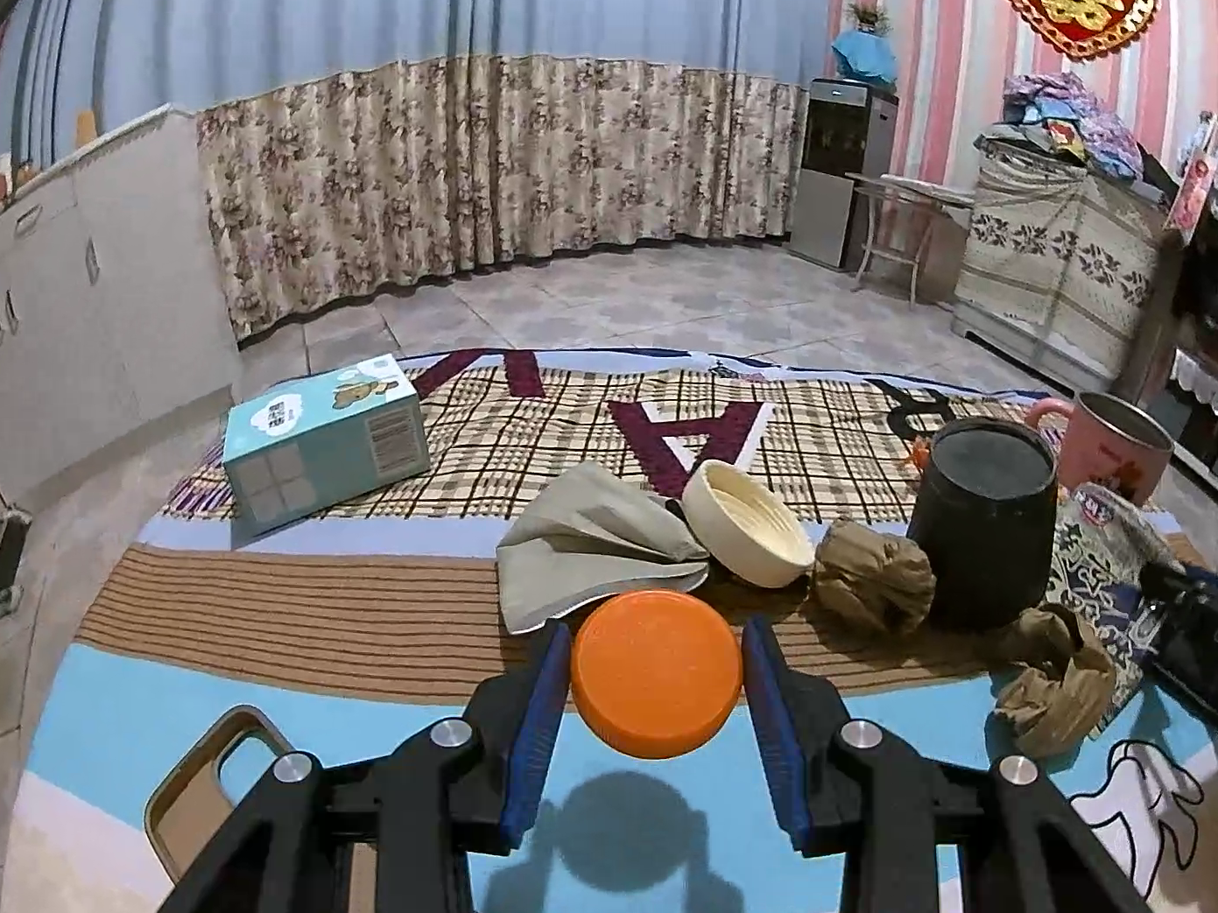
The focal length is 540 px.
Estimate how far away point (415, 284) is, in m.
2.020
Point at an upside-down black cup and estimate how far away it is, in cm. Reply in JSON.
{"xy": [987, 530], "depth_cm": 17.2}
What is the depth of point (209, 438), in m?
1.117
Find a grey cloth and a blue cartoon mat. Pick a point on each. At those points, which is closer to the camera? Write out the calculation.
Grey cloth: pixel (583, 538), depth ≈ 21.0 cm
Blue cartoon mat: pixel (217, 677), depth ≈ 15.8 cm
Depths: 15.8 < 21.0
Closer to the camera: blue cartoon mat
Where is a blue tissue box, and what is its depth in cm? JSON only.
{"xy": [326, 445], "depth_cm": 22.7}
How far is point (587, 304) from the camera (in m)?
1.816
